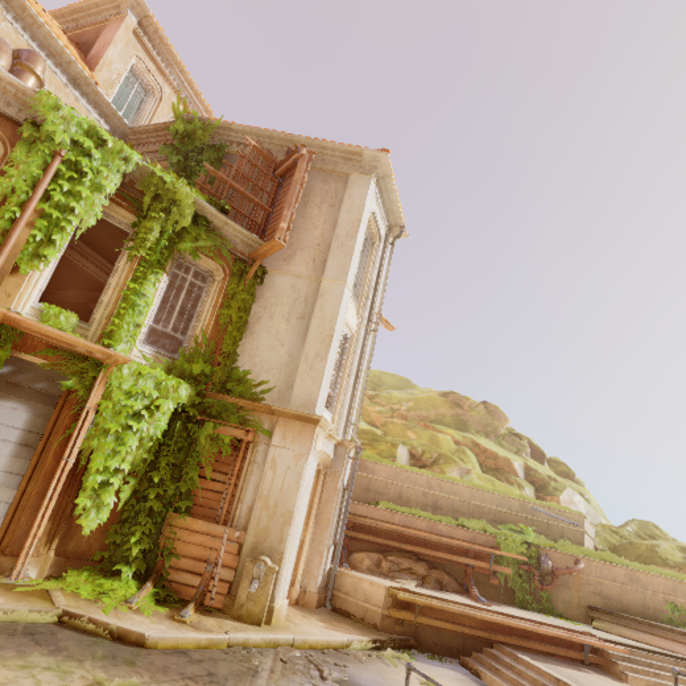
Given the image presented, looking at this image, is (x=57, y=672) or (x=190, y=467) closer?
(x=57, y=672)

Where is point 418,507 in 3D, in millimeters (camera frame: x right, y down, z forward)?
(2717, 5960, 15225)

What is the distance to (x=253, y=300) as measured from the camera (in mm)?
11564

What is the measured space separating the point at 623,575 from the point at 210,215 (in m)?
16.9

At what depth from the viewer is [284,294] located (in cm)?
1180

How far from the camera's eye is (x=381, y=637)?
975cm

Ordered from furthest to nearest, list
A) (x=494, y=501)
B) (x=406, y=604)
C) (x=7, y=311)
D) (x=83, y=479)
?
(x=494, y=501), (x=406, y=604), (x=83, y=479), (x=7, y=311)

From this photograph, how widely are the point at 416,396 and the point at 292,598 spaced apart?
20.2m

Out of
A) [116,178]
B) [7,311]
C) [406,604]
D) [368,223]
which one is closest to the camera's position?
[7,311]

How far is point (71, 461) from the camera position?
27.0 ft

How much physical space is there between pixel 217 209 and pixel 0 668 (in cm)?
971

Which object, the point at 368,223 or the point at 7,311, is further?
the point at 368,223

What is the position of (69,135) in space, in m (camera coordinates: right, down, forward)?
(-5.78, -4.37, 8.81)

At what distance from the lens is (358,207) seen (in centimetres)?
1285

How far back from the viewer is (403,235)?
53.6 ft

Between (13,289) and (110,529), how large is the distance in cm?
537

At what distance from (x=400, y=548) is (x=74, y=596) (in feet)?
31.1

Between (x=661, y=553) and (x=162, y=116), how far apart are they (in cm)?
2722

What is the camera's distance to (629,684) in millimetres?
9802

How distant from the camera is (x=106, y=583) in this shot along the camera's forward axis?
7.96m

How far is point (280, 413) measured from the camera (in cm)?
1021

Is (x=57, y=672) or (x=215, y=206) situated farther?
(x=215, y=206)

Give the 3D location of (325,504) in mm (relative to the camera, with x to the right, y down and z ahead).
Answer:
(-532, 4641, 11947)
